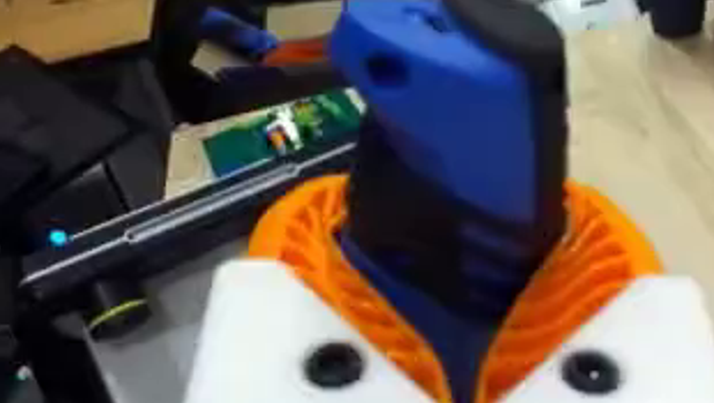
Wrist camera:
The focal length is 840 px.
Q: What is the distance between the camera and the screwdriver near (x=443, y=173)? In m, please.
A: I'd estimate 0.164 meters.
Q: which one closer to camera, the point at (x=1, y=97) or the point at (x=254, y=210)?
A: The point at (x=254, y=210), I think.
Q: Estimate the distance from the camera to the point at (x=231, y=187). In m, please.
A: It's 0.290 meters away.
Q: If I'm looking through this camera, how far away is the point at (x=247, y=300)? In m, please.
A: 0.160 meters, roughly.
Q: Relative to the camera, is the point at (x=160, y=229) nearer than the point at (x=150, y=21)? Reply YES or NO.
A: YES
